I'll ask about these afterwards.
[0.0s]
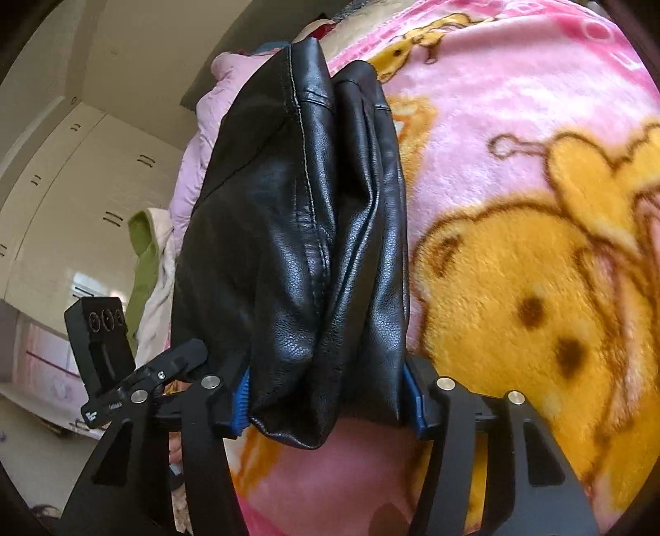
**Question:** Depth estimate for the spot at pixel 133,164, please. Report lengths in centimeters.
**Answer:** 199.4 centimetres

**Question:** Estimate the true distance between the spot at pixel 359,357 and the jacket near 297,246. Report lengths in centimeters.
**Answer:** 4.7 centimetres

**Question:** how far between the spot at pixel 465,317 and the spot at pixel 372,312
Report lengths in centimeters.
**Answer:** 4.3 centimetres

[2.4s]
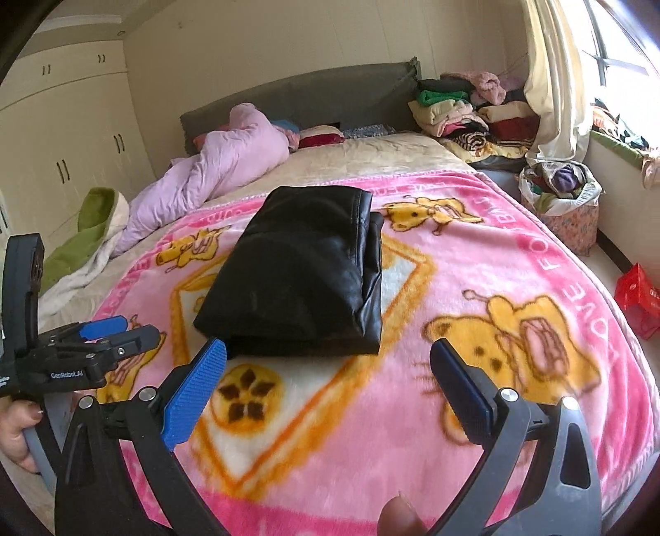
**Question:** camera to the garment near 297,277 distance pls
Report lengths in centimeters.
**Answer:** 26.2 centimetres

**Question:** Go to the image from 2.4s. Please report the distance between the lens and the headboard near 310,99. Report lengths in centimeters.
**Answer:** 170.9 centimetres

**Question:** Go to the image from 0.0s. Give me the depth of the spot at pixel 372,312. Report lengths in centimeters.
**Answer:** 9.1 centimetres

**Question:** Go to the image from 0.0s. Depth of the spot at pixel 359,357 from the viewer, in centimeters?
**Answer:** 8.9 centimetres

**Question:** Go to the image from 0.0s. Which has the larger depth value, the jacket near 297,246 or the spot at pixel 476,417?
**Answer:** The jacket near 297,246

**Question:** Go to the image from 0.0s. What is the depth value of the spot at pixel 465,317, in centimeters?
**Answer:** 9.5 centimetres

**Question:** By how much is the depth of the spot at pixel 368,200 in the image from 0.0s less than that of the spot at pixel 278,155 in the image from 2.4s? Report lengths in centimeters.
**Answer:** 112.7 centimetres

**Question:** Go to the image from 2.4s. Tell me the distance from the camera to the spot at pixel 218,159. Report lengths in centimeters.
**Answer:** 93.0 centimetres

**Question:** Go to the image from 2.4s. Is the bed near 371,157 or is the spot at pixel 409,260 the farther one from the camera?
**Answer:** The bed near 371,157

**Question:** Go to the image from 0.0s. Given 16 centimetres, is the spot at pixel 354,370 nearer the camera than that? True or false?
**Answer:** True

